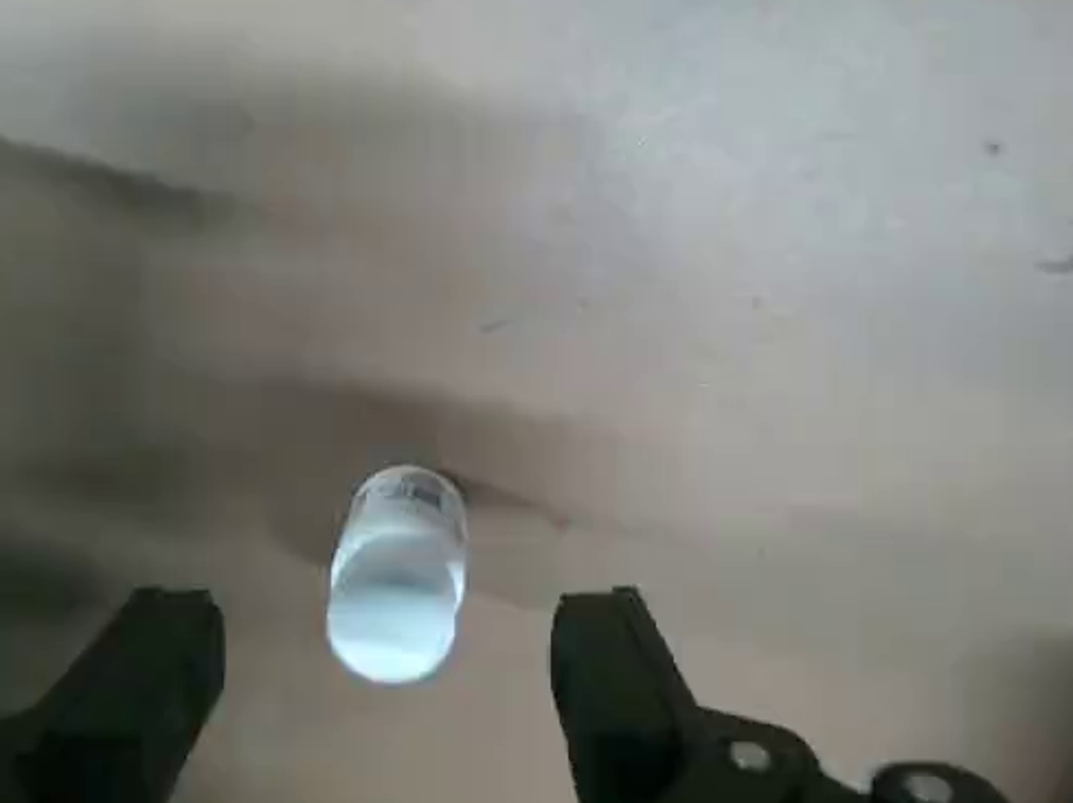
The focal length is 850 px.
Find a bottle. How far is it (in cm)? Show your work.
Location: (400, 556)
Endpoints: (331, 568), (465, 581)
Size in pixels = √((465 − 331)² + (581 − 568)²) = 135 px
True size ≈ 3.1 cm
Depth = focal length × true size ÷ size in pixels = 850 × 3.1 ÷ 135 = 19.5 cm
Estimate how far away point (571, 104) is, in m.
0.215
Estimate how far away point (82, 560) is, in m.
0.254
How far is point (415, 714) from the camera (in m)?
0.263
